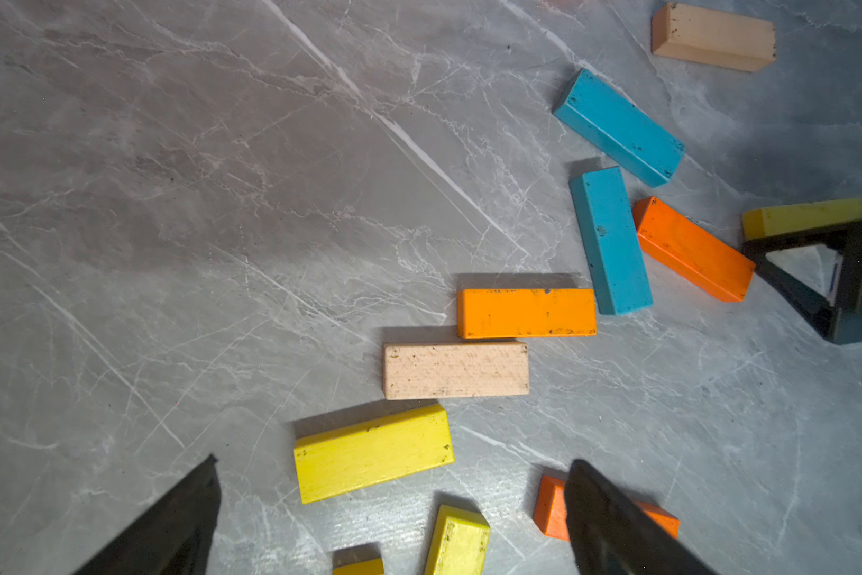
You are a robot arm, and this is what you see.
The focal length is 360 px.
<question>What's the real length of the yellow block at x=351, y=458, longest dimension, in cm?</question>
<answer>roughly 8.7 cm</answer>
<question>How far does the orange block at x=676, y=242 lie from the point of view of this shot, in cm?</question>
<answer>roughly 23.8 cm</answer>
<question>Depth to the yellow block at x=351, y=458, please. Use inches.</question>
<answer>roughly 7.8 in</answer>
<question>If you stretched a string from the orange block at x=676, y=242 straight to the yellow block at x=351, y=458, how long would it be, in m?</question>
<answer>roughly 0.246 m</answer>
